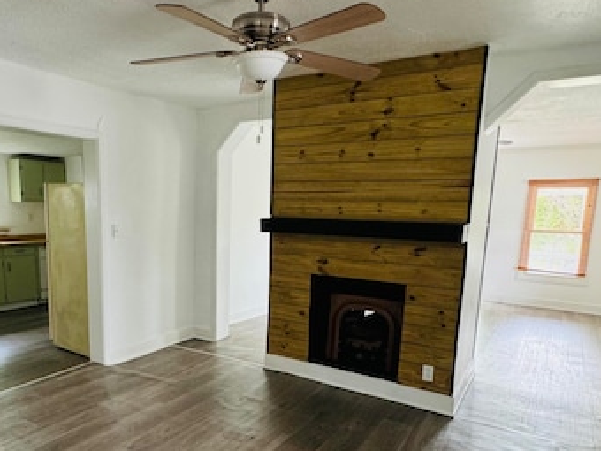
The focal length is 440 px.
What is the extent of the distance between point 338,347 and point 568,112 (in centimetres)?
358

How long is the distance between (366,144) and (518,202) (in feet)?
17.4

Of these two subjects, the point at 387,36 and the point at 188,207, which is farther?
the point at 188,207

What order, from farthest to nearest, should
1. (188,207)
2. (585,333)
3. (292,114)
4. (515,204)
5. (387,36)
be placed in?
(515,204)
(585,333)
(188,207)
(292,114)
(387,36)

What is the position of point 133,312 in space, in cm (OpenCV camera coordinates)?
(-169, 88, 417)

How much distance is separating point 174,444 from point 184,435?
0.12 meters

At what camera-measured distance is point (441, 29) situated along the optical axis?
2922mm

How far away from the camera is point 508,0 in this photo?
257 centimetres

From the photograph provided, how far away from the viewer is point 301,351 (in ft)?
12.9

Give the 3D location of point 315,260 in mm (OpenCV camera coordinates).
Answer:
(94, 333, 3843)

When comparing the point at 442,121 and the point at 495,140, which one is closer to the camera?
the point at 442,121

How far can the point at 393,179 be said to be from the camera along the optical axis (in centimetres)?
350

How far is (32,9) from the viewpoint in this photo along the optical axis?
7.80ft

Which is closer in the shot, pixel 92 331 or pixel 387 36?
pixel 387 36

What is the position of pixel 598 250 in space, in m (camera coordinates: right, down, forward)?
(4.36, 0.47, 7.40)

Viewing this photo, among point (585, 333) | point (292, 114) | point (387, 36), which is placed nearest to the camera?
point (387, 36)

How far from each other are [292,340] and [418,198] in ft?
5.31

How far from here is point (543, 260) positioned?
779 cm

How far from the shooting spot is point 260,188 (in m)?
6.26

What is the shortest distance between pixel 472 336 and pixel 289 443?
2.08 meters

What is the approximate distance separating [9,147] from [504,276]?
788cm

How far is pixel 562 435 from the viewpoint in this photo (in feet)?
10.3

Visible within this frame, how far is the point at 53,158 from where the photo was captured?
21.8ft
